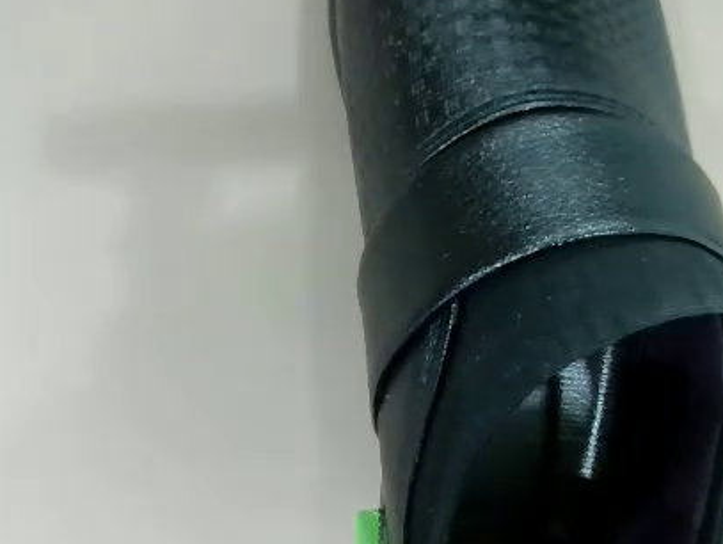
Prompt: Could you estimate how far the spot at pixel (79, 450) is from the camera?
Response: 0.200 m

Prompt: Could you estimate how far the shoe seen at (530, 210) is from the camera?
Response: 0.089 m

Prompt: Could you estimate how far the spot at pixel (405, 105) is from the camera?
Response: 0.110 m

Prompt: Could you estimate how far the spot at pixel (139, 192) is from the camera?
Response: 0.183 m

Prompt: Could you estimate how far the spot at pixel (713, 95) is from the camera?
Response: 0.206 m

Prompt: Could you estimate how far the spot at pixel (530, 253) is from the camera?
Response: 0.086 m

